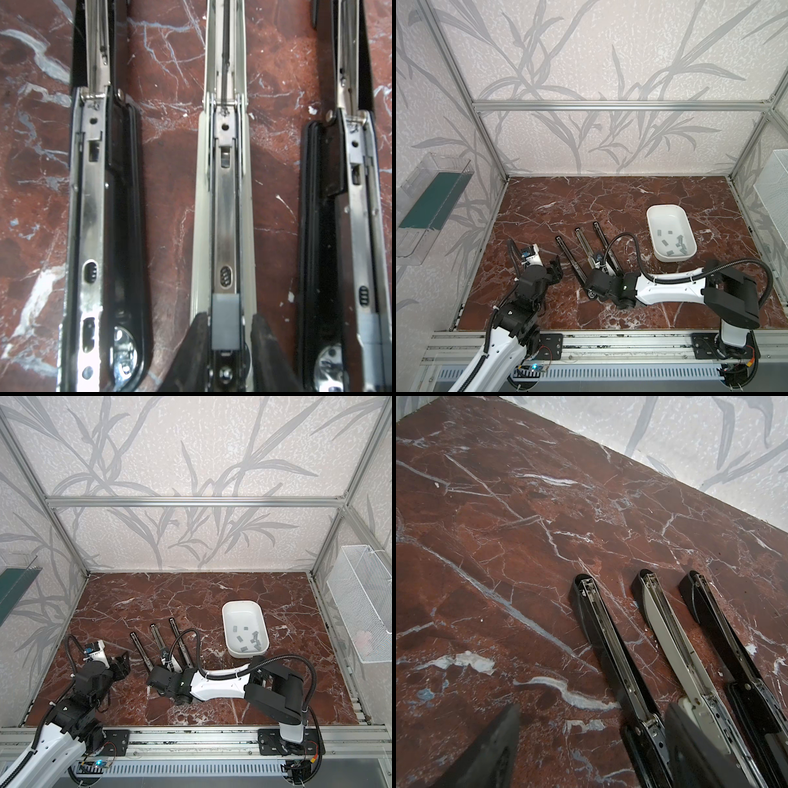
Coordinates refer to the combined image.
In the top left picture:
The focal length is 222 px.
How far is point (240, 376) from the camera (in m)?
0.086
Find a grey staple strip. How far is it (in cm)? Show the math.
Pixel: (225, 329)
Edge pixels: (212, 322), (240, 322)
Span in the image = 240 - 212 = 28 px
Real span ≈ 1.1 cm
Distance = focal length · real span / span in the image = 222 · 1.1 / 28 = 8.7 cm
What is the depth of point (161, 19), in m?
0.160
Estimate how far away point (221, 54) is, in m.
0.128
